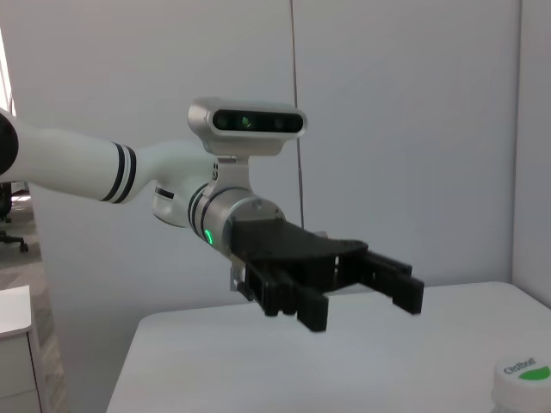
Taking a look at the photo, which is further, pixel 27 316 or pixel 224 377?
pixel 27 316

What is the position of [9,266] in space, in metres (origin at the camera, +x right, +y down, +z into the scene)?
(-1.660, 0.356, 3.209)

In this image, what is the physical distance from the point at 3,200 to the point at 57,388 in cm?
209.0

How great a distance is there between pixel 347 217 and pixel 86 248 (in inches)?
16.01

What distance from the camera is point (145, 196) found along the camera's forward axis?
789 mm

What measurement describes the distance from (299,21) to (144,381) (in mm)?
522

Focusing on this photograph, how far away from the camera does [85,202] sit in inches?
30.82

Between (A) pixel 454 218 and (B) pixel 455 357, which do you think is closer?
(B) pixel 455 357

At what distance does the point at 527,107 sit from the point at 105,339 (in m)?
0.740

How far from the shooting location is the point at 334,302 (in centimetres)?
81.4

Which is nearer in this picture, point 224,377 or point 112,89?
point 224,377

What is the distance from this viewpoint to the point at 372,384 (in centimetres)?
58.8

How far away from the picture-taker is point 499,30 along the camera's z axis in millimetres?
775

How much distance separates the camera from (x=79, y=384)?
33.75 inches

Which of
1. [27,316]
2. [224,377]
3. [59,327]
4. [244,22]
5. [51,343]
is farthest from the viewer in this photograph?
[51,343]

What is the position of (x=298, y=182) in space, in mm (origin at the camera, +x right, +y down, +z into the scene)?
(26, -39, 808)

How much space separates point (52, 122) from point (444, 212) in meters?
0.610

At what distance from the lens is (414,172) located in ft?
2.692

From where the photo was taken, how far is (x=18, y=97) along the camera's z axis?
0.733 metres

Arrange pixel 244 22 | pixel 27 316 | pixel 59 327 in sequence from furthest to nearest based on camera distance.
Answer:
pixel 27 316
pixel 59 327
pixel 244 22

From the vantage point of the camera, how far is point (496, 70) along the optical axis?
790 mm

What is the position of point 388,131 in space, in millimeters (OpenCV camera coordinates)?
(164, -118, 800)

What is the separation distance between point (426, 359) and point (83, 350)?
21.14 inches
